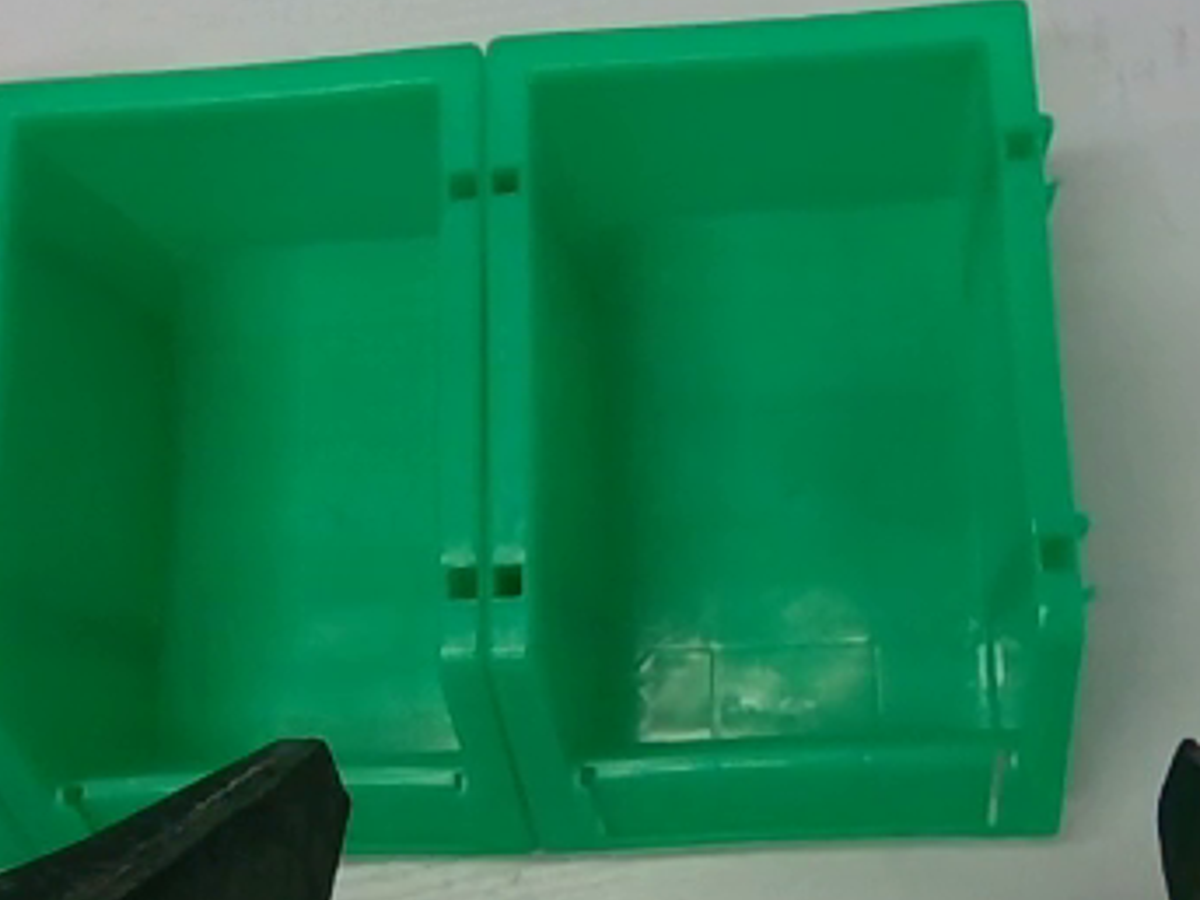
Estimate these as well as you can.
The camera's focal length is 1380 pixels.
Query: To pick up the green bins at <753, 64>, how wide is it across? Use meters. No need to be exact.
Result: Approx. 0.12 meters
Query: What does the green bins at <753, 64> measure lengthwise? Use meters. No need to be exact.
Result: Approx. 0.18 meters
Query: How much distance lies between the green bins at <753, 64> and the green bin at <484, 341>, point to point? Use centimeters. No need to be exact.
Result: Approx. 9 centimeters
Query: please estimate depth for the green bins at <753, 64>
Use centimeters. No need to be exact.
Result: Approx. 31 centimeters
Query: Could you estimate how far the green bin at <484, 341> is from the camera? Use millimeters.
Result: Approx. 293 millimeters
